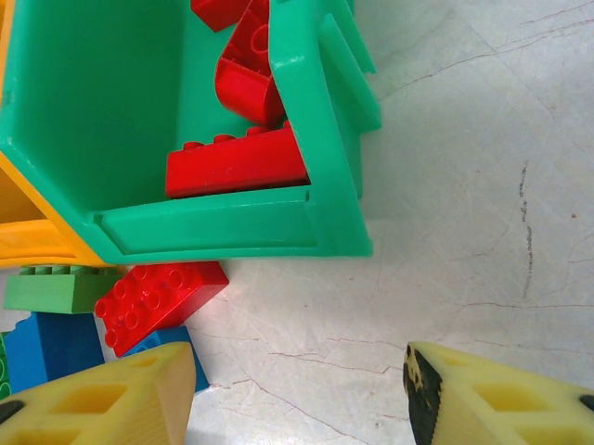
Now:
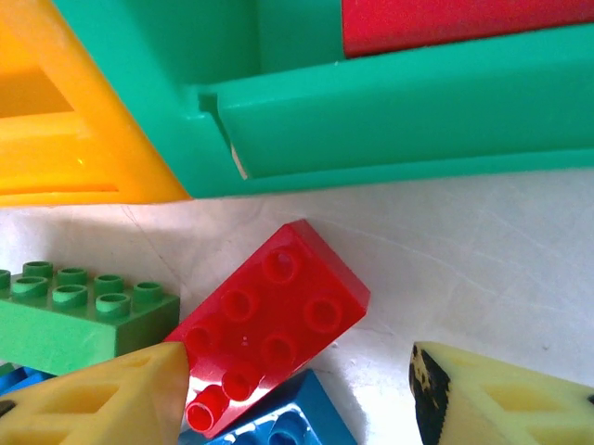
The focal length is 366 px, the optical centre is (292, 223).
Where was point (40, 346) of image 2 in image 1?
[37, 296]
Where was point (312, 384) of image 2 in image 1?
[180, 333]
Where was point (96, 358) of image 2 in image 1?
[60, 301]
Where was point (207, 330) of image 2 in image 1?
[118, 288]
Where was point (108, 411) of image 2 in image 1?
on the gripper
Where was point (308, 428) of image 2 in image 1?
hidden
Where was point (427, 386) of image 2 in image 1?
on the gripper
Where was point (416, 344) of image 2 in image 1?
on the gripper
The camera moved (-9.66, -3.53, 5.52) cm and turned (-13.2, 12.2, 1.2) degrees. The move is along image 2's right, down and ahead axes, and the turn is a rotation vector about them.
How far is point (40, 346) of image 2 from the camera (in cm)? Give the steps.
In image 1: (37, 296)
Lens distortion: small
With the camera's turn undone = (37, 296) rotated by (13.2, -12.2, -1.2) degrees = (-92, 223)
Disparity in x = -92 - 40 = -132 px
Pixels from centre = -92 - 292 = -384 px
Depth = (focal length × move right - pixels from centre × move ahead) / disparity = (366 × (-9.66) - (-384) × 5.52) / (-132) = (-3535.56 - (-2119.68)) / (-132) = -1415.88 / (-132) = 10.7 cm
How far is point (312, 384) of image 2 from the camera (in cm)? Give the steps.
In image 1: (180, 333)
Lens distortion: small
With the camera's turn undone = (180, 333) rotated by (13.2, -12.2, -1.2) degrees = (96, 254)
Disparity in x = 96 - 312 = -216 px
Pixels from centre = 96 - 292 = -196 px
Depth = (focal length × move right - pixels from centre × move ahead) / disparity = (366 × (-9.66) - (-196) × 5.52) / (-216) = (-3535.56 - (-1081.92)) / (-216) = -2453.64 / (-216) = 11.4 cm
